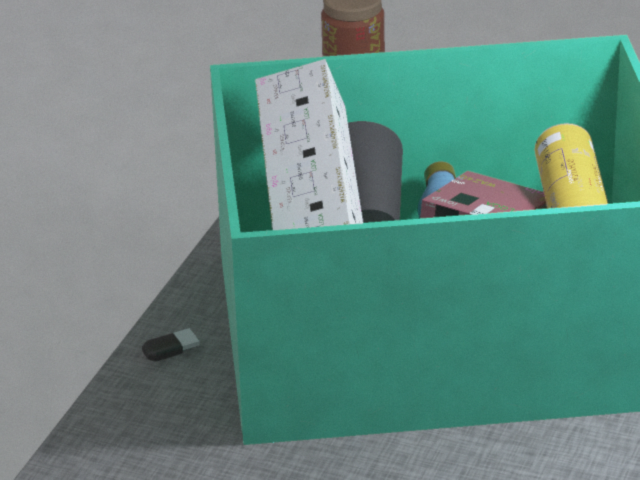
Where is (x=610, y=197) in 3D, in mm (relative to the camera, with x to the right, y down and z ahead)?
(290, -42, 2247)

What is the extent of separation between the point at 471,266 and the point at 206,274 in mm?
390

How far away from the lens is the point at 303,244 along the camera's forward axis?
1.889 metres

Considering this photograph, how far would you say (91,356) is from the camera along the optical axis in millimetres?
3429

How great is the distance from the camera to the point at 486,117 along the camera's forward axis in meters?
2.181

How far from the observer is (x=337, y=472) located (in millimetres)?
1965

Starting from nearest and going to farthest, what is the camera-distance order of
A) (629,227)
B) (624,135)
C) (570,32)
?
(629,227) < (624,135) < (570,32)

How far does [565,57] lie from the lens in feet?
7.063

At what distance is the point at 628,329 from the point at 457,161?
1.020 feet

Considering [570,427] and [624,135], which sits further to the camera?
[624,135]

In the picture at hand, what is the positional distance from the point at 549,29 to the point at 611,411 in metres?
2.312

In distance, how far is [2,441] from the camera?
326.2 cm

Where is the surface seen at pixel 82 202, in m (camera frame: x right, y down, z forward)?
(-0.400, -0.063, 3.795)

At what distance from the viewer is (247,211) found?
7.258 feet

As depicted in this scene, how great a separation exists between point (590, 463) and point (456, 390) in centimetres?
13.3

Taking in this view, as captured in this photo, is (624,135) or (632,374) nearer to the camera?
(632,374)

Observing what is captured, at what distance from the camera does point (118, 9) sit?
4.374 m
